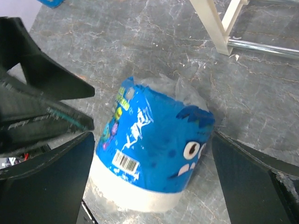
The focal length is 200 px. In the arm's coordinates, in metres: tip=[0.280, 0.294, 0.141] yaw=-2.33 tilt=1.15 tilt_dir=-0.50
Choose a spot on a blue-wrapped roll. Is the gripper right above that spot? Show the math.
Blue-wrapped roll: pixel (153, 140)
Spot straight below the gripper: (174, 138)
Error right in the picture ~ -0.015 m
Error up in the picture ~ -0.002 m
Picture right, in the arm's axes = (cos(yaw), sin(yaw)) = (cos(-2.33), sin(-2.33)) = (-0.688, -0.725)
Picture up, in the arm's axes = (-sin(yaw), cos(yaw)) = (0.725, -0.688)
Move = error right * picture right + error up * picture up = -0.015 * (-0.688, -0.725) + (-0.002) * (0.725, -0.688) = (0.009, 0.012) m
Goal = tip + move = (0.280, 0.294) + (0.009, 0.012) = (0.289, 0.306) m
Length of the move = sqrt(0.009**2 + 0.012**2) = 0.015 m
Lined up (within 0.02 m)? 0.015 < 0.02, so yes
